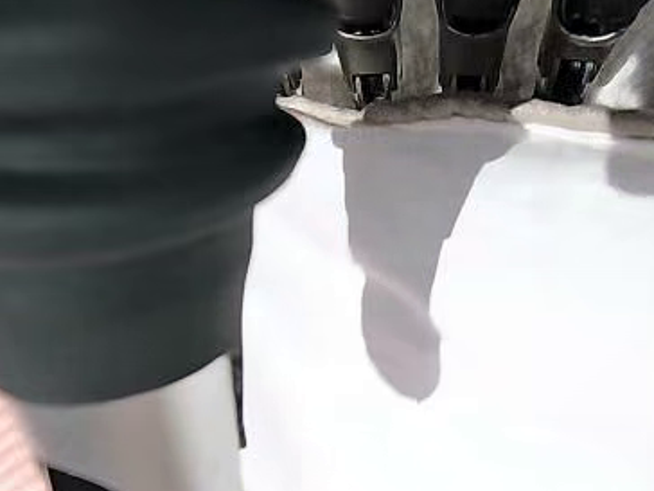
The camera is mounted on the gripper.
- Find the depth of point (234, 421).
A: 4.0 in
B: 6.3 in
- A
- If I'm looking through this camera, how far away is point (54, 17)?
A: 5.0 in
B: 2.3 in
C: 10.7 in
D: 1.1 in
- B
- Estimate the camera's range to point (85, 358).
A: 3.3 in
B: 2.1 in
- A
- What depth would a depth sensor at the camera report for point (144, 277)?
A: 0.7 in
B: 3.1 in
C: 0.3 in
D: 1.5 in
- B
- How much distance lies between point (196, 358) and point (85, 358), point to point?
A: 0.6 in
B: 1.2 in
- A
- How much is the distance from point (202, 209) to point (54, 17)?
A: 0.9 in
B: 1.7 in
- A
